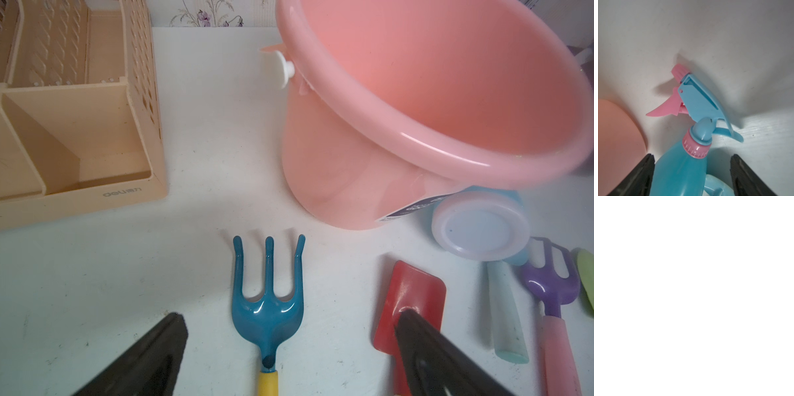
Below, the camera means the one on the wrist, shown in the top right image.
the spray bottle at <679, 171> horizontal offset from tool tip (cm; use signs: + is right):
-1.1
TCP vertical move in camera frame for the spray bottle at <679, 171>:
down
